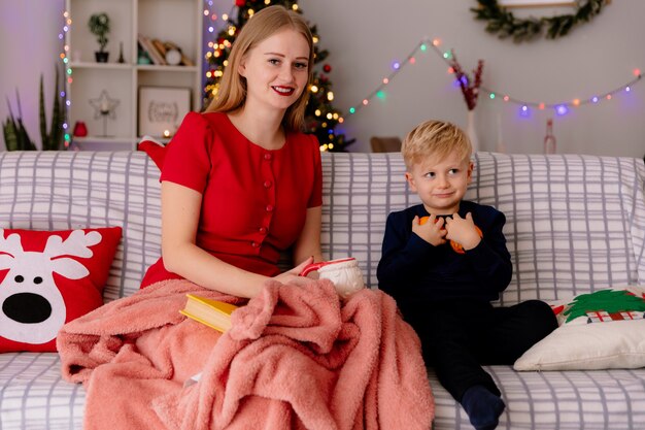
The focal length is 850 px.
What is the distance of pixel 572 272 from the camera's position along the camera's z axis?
2.25 m

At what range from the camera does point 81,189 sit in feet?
7.29

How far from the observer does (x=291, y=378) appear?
1480 millimetres

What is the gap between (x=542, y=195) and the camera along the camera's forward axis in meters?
2.31

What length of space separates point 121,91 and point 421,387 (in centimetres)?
385

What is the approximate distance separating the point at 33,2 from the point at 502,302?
3690mm

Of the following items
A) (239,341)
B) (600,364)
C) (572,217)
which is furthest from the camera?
(572,217)

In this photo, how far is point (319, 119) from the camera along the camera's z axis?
15.1ft

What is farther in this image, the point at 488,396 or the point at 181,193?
the point at 181,193

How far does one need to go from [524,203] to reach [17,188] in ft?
4.44

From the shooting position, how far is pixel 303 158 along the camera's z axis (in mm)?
2180

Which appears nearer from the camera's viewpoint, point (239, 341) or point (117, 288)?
point (239, 341)

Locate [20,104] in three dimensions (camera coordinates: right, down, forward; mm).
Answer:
(-1738, -634, 4859)

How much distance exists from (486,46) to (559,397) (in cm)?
382

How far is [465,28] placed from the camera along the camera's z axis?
5.19 m

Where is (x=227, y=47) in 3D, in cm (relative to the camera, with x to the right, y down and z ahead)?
(-50, -87, 443)

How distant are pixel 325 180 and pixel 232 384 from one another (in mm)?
905

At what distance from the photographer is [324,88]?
4645 millimetres

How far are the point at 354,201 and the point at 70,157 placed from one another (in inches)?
30.4

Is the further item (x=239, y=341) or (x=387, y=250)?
(x=387, y=250)

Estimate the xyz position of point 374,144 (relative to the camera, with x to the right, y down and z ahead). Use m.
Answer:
(0.28, -0.38, 4.62)

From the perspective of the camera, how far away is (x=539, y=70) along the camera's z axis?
522cm

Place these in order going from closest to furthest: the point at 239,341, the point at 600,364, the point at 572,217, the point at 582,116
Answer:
the point at 239,341, the point at 600,364, the point at 572,217, the point at 582,116
